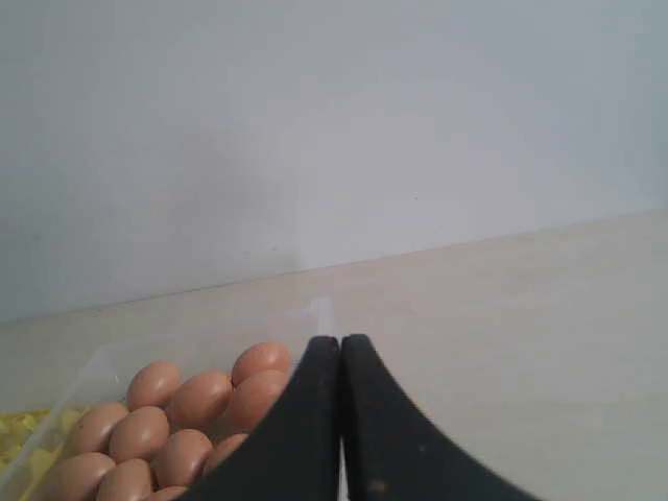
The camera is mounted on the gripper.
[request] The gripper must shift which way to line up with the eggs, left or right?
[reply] My answer: left.
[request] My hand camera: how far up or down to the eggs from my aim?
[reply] Should be 21.3 cm down.
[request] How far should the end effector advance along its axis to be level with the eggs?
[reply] About 26.4 cm, forward only.
